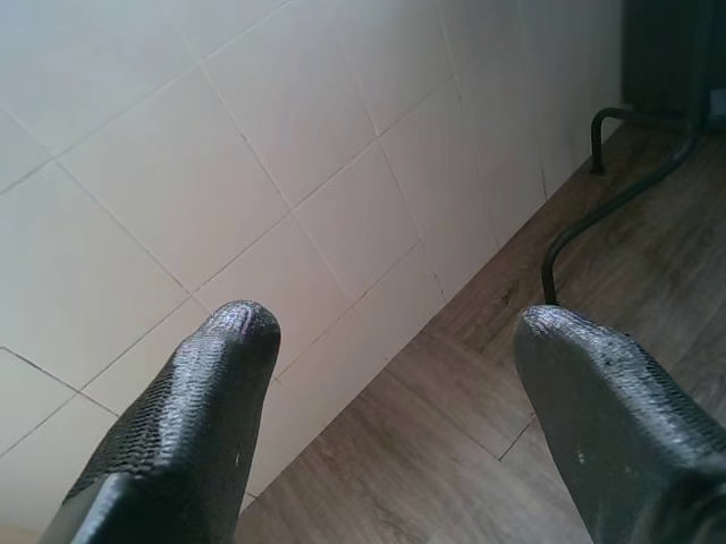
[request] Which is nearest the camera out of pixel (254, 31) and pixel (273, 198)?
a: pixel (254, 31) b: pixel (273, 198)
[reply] a: pixel (254, 31)
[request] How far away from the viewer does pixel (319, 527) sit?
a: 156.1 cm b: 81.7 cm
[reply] b: 81.7 cm
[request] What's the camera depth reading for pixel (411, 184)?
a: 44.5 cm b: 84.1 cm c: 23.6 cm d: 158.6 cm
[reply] b: 84.1 cm
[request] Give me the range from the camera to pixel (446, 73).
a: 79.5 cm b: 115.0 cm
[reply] a: 79.5 cm
